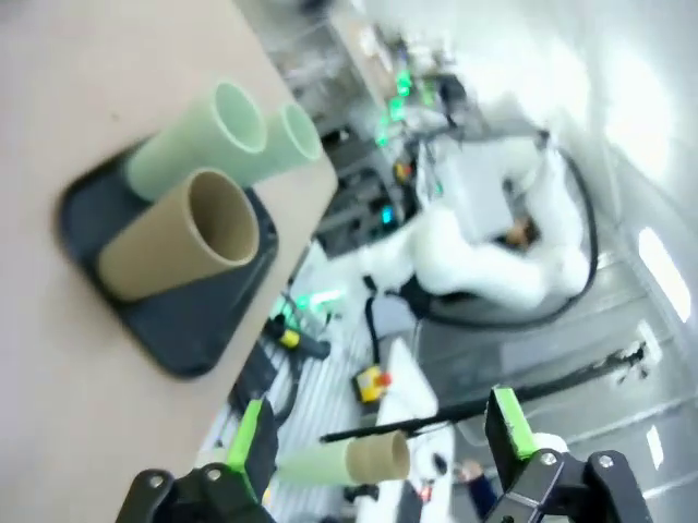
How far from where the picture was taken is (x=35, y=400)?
24.8 cm

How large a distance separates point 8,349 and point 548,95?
19.168 feet

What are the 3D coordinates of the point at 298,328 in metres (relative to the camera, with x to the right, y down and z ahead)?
(-0.107, 0.130, 0.837)

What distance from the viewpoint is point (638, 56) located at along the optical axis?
2.28 metres

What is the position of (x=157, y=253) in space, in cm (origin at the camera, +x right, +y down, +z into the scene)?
(-15.6, -1.1, 30.0)

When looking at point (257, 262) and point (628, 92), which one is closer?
point (257, 262)

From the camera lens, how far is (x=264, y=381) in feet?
2.40

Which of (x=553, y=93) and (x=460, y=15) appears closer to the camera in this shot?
(x=460, y=15)

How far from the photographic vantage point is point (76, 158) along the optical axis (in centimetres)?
35.2

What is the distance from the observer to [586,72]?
11.000 feet

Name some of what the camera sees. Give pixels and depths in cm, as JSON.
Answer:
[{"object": "tan cup", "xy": [179, 235], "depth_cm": 28.2}]

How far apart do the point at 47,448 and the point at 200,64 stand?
0.63 metres

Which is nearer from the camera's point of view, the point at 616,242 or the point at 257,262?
the point at 257,262

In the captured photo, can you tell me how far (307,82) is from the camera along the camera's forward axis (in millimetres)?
2034

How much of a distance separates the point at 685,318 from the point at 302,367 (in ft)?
10.41

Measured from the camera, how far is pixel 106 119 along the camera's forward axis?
40.0 cm

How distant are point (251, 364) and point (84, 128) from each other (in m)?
0.50

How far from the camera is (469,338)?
384.7 centimetres
